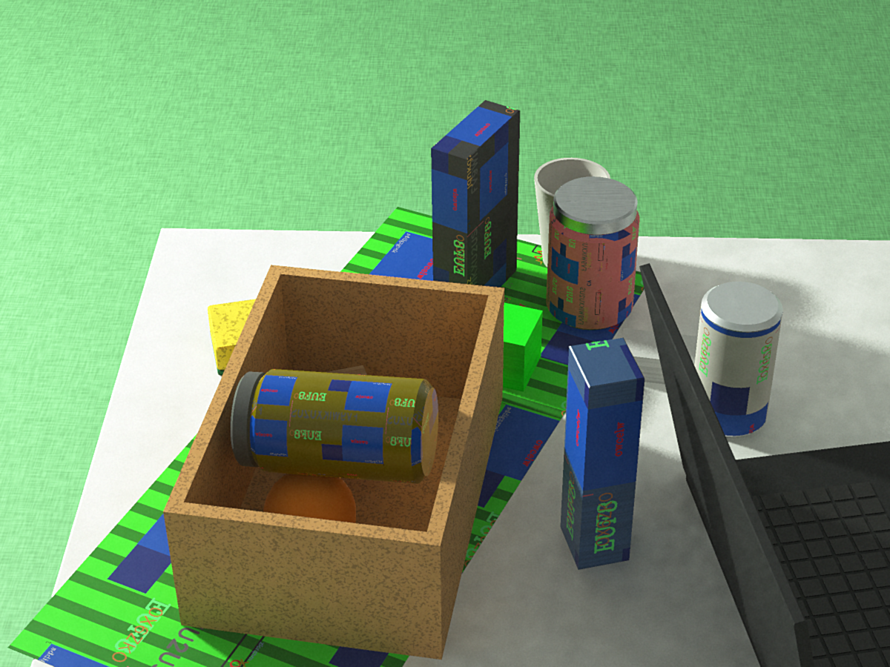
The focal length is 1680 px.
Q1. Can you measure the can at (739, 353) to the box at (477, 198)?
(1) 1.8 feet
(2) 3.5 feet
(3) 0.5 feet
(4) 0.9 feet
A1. (4) 0.9 feet

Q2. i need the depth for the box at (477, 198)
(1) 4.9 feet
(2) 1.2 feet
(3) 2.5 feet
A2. (1) 4.9 feet

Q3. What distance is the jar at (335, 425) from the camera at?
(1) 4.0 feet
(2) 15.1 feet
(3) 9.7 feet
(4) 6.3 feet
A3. (1) 4.0 feet

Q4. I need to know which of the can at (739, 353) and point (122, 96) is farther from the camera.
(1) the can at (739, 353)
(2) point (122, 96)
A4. (2) point (122, 96)

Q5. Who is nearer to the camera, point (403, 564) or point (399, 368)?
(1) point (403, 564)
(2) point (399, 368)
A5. (1) point (403, 564)

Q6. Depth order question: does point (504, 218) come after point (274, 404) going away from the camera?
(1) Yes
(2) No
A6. (1) Yes

